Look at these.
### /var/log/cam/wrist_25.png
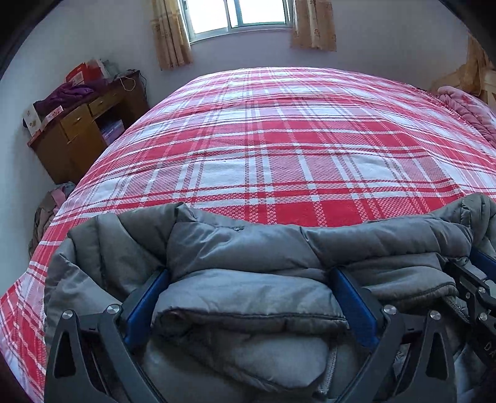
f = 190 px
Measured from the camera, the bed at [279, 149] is 201 mm away.
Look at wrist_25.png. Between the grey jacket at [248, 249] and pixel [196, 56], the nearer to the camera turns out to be the grey jacket at [248, 249].
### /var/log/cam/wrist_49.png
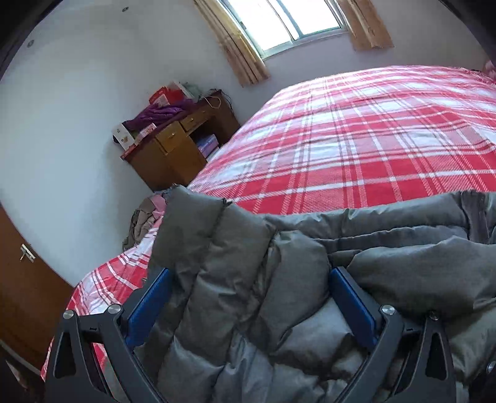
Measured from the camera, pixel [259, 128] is 481 mm away.
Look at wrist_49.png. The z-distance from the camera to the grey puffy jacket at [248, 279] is 99 mm.
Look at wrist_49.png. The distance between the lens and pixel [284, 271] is 94 mm.
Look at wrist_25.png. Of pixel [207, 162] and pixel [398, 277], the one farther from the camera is pixel [207, 162].
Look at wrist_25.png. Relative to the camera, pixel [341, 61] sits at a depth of 1178 mm.
